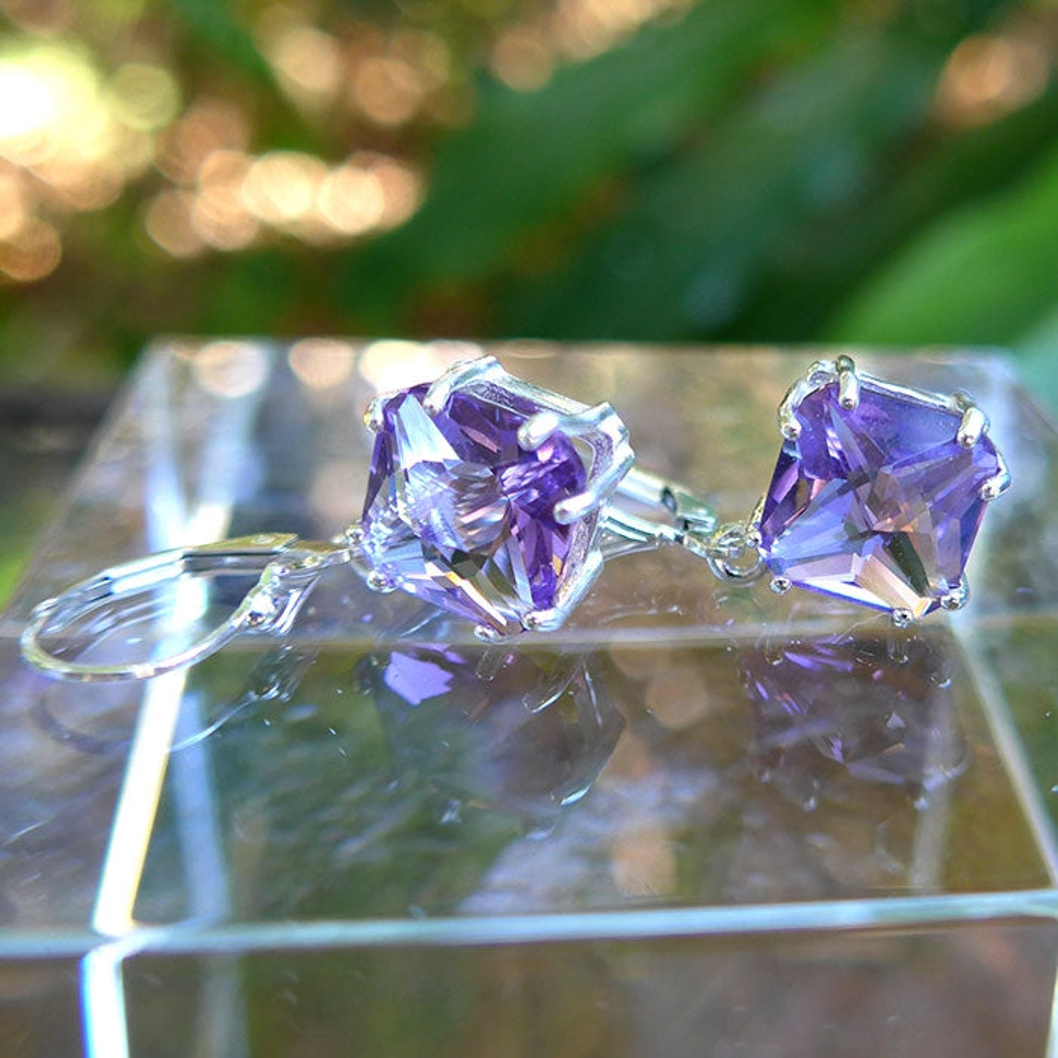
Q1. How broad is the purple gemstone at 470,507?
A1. Close to 1.0 cm.

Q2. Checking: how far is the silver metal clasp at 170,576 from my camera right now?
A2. Close to 9.0 cm.

